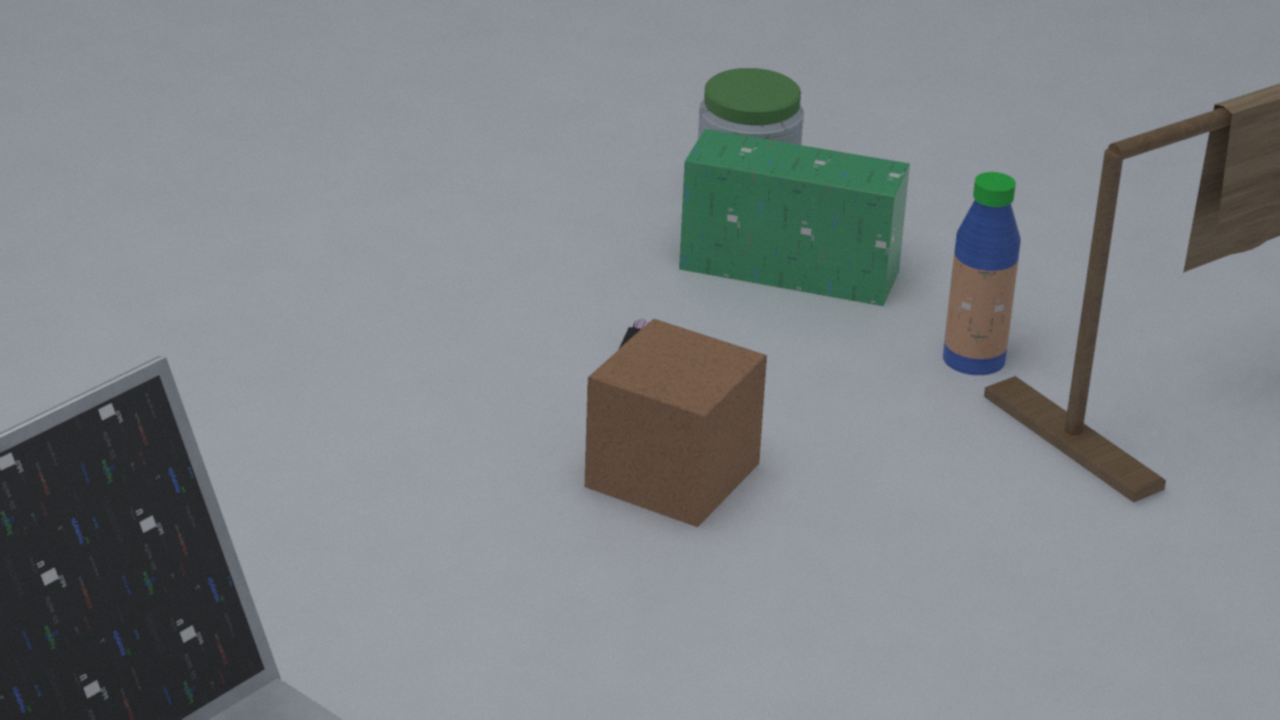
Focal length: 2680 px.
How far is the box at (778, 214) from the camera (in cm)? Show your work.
Physical size ≈ 17.3 cm
Opposite edges: (682, 198), (902, 235)
Apparent size = √((902 − 682)² + (235 − 198)²) = 223 px
Distance = focal length × physical size / apparent size = 2680 × 17.3 / 223 = 207.9 cm
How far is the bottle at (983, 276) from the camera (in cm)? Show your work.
Physical size ≈ 15.8 cm
Opposite edges: (971, 374), (996, 172)
Apparent size = √((996 − 971)² + (374 − 172)²) = 204 px
Distance = focal length × physical size / apparent size = 2680 × 15.8 / 204 = 207.6 cm
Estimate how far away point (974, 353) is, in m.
2.00
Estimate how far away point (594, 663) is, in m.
1.70
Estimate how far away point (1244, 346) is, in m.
2.06
